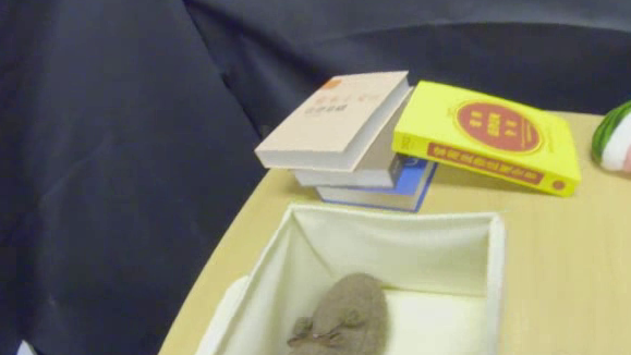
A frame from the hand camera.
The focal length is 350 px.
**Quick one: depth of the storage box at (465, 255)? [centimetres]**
The estimated depth of the storage box at (465, 255) from the camera is 27.1 cm.

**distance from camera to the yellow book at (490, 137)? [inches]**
Looking through the camera, the yellow book at (490, 137) is about 17.3 in away.

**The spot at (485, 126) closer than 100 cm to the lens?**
yes

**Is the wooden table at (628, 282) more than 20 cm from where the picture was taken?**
yes

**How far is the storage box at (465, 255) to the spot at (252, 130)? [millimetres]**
The actual distance between the storage box at (465, 255) and the spot at (252, 130) is close to 886 mm.

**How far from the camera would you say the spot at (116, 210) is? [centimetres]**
The distance between the lens and the spot at (116, 210) is 79.0 cm.

